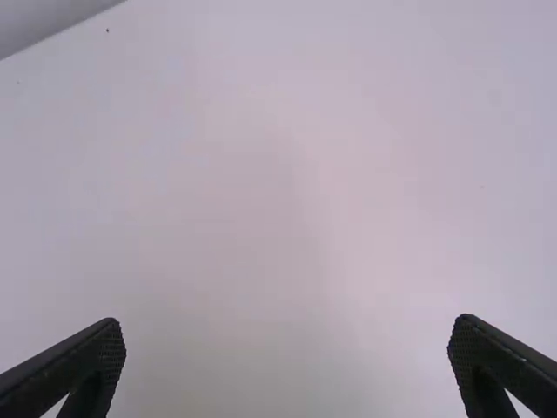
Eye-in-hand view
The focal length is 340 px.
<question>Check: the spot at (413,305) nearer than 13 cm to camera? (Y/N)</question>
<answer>N</answer>
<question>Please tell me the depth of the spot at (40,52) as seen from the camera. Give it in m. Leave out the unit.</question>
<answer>0.255</answer>
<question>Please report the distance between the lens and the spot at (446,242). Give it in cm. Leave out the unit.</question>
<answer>19.3</answer>
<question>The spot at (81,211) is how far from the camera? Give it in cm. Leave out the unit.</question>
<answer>20.9</answer>
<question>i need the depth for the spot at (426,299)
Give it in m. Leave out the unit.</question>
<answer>0.184</answer>
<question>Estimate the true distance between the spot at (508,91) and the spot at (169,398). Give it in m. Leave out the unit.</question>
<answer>0.278</answer>
